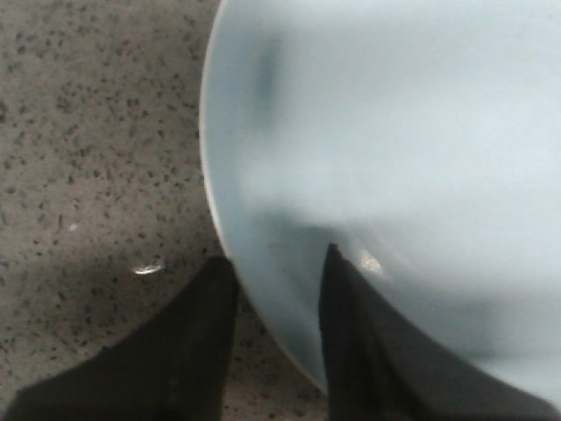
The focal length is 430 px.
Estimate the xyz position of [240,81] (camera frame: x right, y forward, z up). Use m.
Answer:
(-0.012, 0.129, 0.033)

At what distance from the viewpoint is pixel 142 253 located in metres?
0.13

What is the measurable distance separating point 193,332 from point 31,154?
0.09 metres

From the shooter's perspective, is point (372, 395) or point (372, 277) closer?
point (372, 395)

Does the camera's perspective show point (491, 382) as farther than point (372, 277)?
No

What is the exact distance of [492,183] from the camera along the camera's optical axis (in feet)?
0.44

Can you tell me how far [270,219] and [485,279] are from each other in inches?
2.69

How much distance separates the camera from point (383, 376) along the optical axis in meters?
0.07

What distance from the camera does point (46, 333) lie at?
0.13 metres

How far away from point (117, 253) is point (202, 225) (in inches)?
1.07

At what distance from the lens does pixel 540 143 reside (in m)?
0.13

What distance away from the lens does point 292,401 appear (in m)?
0.13

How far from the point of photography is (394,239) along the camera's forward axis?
13.4cm

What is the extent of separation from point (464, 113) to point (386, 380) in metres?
0.09

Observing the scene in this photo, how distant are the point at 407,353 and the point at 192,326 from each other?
0.129 feet

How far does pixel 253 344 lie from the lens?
0.13 meters

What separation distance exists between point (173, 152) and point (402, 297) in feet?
0.28

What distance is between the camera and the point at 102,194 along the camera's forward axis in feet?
0.44

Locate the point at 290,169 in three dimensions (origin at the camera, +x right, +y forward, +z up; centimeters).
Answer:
(0.3, 13.3, 0.7)

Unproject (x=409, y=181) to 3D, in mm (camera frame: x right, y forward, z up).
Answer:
(40, 133, 3)
